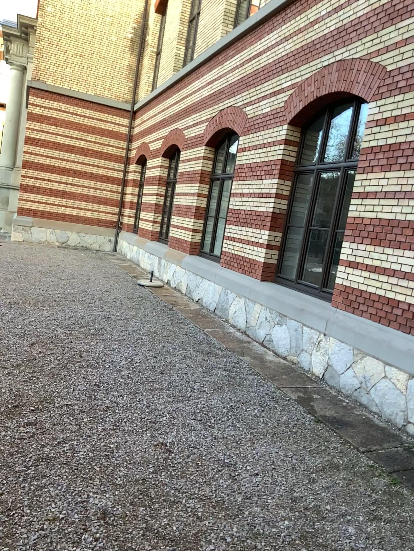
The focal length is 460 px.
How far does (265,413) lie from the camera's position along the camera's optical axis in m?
4.05

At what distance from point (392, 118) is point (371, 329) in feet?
7.17

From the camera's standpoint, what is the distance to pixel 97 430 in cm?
333

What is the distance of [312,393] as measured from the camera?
466 cm

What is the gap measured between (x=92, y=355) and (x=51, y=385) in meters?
0.93

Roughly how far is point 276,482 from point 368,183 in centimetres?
330

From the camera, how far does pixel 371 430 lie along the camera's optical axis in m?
3.96

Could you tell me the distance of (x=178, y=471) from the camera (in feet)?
9.68

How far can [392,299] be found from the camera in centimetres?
445

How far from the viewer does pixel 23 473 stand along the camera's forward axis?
270cm

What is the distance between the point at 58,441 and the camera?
311 centimetres

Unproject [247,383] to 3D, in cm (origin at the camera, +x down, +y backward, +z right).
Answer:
(119, -477, 44)

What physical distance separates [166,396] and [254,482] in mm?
1400

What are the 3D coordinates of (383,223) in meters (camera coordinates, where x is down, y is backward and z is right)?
(-0.46, -4.64, 1.81)

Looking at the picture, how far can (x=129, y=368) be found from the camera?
15.5ft

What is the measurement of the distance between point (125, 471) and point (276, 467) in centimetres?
104

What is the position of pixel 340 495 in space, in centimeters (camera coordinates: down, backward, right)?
(146, -294, 87)

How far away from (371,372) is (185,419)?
2.01m
